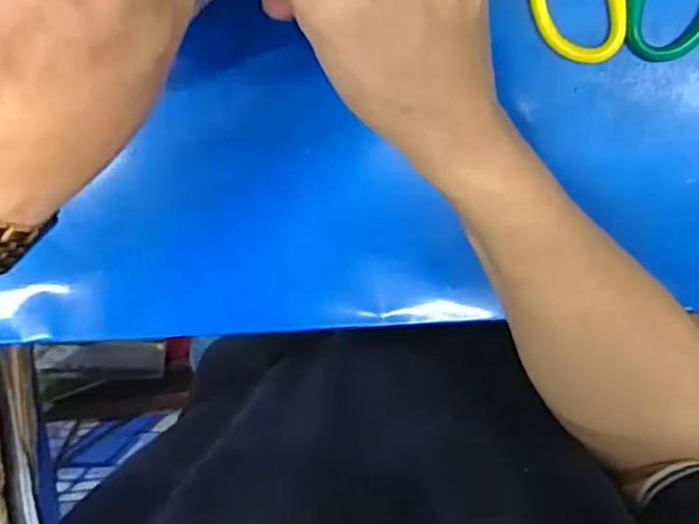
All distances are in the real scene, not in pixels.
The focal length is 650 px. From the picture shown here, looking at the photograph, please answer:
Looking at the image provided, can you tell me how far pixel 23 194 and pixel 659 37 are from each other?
0.32 meters

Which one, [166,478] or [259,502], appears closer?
[259,502]

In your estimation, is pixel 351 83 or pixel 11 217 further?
pixel 351 83

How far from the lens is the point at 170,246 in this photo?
468 millimetres

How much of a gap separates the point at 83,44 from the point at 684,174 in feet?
1.04

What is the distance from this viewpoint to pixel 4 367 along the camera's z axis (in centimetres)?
64.3

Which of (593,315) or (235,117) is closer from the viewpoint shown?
(593,315)

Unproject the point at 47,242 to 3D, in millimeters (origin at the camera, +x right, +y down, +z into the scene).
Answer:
(-191, -15, 476)

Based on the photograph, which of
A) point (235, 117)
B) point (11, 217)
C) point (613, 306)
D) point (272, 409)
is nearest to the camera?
point (11, 217)

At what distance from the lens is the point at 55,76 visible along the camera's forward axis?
18.1 centimetres

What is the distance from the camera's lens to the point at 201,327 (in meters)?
0.48

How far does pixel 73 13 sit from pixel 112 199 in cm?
30.4

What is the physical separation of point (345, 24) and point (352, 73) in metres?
0.02

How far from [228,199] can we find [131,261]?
0.08 metres

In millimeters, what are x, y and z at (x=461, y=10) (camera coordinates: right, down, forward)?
(42, -93, 231)

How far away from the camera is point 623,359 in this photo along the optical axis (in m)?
0.29

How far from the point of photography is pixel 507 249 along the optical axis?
275 millimetres

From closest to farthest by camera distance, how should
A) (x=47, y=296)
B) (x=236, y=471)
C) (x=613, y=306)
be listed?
(x=613, y=306)
(x=236, y=471)
(x=47, y=296)

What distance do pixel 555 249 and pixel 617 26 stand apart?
0.16m

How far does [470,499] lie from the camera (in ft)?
0.92

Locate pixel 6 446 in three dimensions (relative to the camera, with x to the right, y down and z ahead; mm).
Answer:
(-288, 157, 652)

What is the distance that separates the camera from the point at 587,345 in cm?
29.7

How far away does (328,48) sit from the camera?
0.779ft
